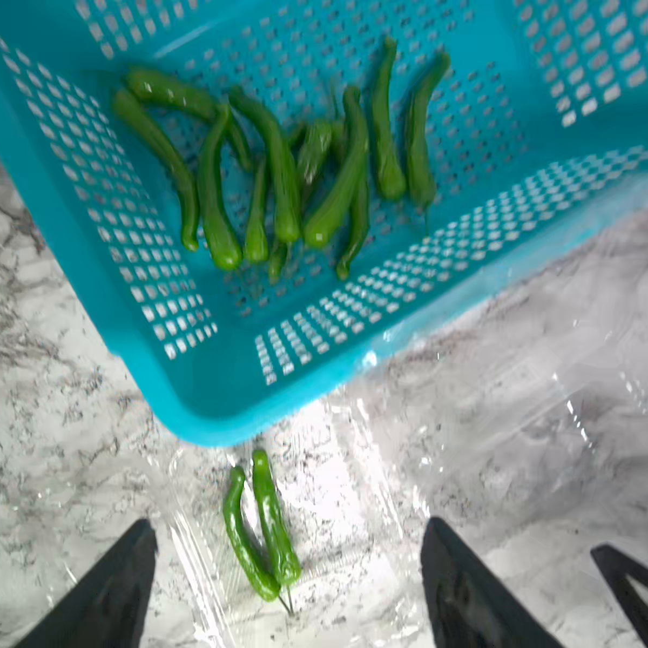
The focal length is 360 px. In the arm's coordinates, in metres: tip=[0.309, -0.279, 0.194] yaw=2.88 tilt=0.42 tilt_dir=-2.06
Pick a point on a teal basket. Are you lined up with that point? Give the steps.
Teal basket: at (508, 224)
Spot straight below the gripper: (263, 434)
Gap right in the picture ≈ 0.143 m
Gap up in the picture ≈ 0.098 m
Picture right, in the arm's axes = (cos(yaw), sin(yaw)) = (cos(2.88), sin(2.88)) = (-0.966, 0.259)
Picture up, in the arm's axes = (-sin(yaw), cos(yaw)) = (-0.259, -0.966)
Move = gap right × picture right + gap up × picture up = 0.143 × (-0.966, 0.259) + 0.098 × (-0.259, -0.966) = (-0.164, -0.058) m
Target = tip + move = (0.309, -0.279) + (-0.164, -0.058) = (0.145, -0.337) m
Length of the move = √((-0.164)² + (-0.058)²) = 0.174 m
Lined up (within 0.02 m)? 0.174 ≥ 0.02, so no
